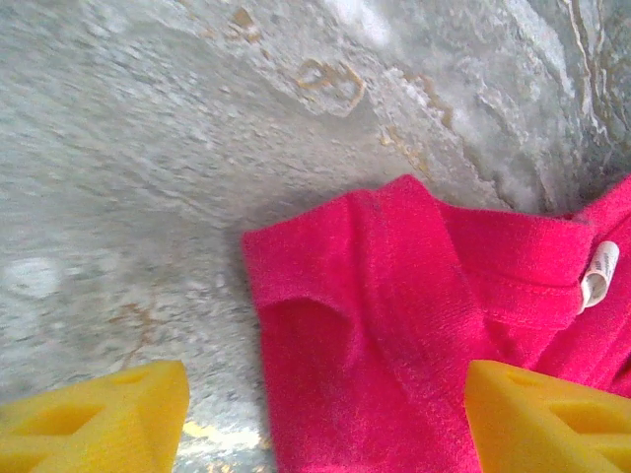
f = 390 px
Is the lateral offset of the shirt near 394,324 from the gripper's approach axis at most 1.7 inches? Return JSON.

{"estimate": true}

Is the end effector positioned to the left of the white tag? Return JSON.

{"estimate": true}

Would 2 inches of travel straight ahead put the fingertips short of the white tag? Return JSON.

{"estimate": false}

